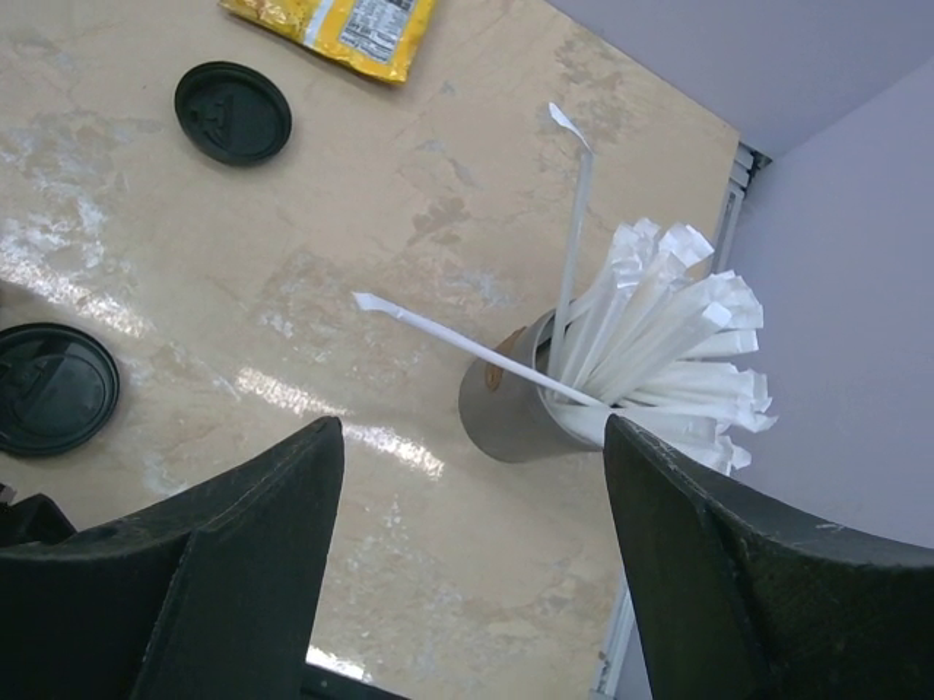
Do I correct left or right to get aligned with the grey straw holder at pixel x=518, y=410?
right
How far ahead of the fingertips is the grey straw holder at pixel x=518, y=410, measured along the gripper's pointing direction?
about 0.147 m
